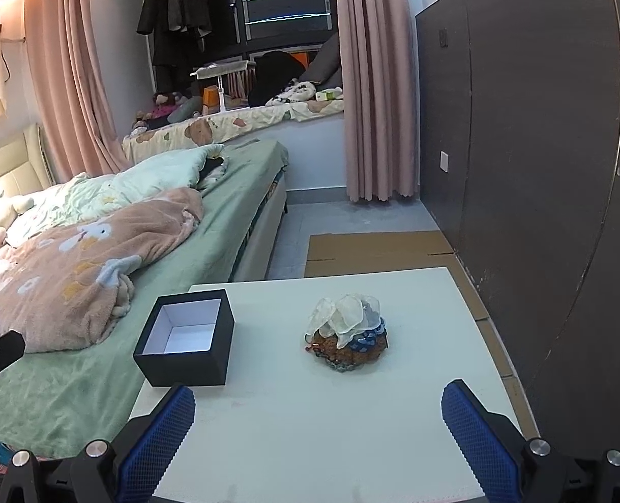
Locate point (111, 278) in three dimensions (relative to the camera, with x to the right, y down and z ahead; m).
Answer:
(-0.371, 0.039, 0.498)

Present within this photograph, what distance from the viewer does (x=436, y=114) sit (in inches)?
55.41

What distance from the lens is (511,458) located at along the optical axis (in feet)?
0.176

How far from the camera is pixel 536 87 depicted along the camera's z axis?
574 mm

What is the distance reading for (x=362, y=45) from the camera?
54.58 inches

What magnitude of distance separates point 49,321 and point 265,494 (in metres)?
0.462

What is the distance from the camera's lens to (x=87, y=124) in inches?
64.09

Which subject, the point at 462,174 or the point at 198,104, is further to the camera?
the point at 198,104

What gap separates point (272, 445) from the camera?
26.8 cm

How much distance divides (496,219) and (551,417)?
2.145 feet

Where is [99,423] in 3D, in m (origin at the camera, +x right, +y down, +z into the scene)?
(-0.278, 0.211, 0.291)

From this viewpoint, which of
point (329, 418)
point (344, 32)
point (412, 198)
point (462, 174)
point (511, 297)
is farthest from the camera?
point (412, 198)

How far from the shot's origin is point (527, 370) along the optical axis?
2.270 feet

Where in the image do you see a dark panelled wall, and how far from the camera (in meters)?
(547,174), 0.610 meters

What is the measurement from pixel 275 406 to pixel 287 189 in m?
1.792

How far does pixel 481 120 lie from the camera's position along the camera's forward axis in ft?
3.085

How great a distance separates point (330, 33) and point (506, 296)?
249.9cm
